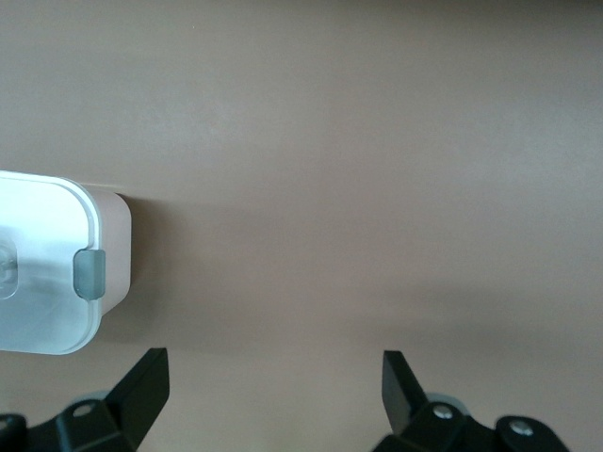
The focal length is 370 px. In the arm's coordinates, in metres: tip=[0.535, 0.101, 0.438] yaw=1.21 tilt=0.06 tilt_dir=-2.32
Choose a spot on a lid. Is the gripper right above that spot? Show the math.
Lid: at (51, 253)
Where the gripper would land: (310, 239)
Offset right in the image ~ -0.325 m
Offset up in the image ~ 0.003 m
Image right, in the arm's axes = (cos(yaw), sin(yaw)) = (cos(1.21), sin(1.21)) = (0.353, 0.936)
Image up, in the arm's axes = (-sin(yaw), cos(yaw)) = (-0.936, 0.353)
Move = offset right * image right + offset up * image up = -0.325 * (0.353, 0.936) + 0.003 * (-0.936, 0.353) = (-0.118, -0.303) m
New position = tip + move = (0.535, 0.101) + (-0.118, -0.303) = (0.417, -0.202) m
Distance to move = sqrt((-0.118)**2 + (-0.303)**2) = 0.325 m
Lined up (within 0.02 m)? 0.325 >= 0.02, so no
